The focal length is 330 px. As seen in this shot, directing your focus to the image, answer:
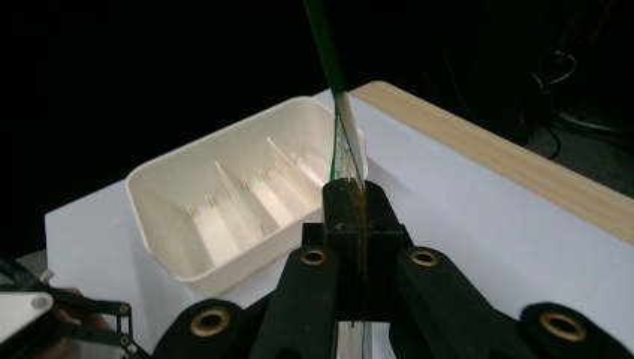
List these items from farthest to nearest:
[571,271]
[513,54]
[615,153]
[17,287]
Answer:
1. [615,153]
2. [513,54]
3. [571,271]
4. [17,287]

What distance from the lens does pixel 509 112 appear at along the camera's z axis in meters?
1.342

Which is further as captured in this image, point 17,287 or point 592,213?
point 592,213

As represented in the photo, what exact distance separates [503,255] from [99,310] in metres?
0.360

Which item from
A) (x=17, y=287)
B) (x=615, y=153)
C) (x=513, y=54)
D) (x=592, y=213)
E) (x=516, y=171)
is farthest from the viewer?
(x=615, y=153)

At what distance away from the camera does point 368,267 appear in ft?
0.250

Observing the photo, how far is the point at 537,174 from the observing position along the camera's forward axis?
43.1 centimetres

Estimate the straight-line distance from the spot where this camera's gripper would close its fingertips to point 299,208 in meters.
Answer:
0.292

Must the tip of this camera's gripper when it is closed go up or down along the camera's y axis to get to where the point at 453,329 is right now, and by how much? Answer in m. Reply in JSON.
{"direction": "down", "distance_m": 0.017}

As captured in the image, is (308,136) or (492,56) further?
(492,56)

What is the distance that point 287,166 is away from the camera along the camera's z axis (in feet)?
1.352

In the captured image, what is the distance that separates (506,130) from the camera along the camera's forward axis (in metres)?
1.393

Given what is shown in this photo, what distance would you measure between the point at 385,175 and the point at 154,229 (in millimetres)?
278

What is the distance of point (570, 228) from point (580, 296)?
3.17 inches

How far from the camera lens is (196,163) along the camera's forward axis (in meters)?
0.382

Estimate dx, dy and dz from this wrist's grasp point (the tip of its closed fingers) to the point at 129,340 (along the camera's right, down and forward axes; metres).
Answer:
(-0.151, 0.116, 0.132)

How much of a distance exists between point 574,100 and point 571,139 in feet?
0.711

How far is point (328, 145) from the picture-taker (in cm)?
43.4

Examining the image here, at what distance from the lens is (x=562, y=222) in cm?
34.3

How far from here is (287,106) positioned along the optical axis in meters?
0.413

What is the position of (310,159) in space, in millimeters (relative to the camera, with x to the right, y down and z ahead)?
(-9, -28, 461)

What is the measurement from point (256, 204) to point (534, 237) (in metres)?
0.314

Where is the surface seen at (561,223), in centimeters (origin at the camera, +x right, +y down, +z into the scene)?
(26.0, 4.7, 34.2)

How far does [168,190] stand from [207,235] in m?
0.070

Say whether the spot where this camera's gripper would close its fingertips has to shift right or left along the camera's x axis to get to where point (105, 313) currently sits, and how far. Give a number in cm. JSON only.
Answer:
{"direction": "left", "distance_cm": 16.9}

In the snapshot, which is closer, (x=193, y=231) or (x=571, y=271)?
(x=571, y=271)

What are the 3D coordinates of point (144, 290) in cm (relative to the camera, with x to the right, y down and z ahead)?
(-18.5, 12.0, 34.7)
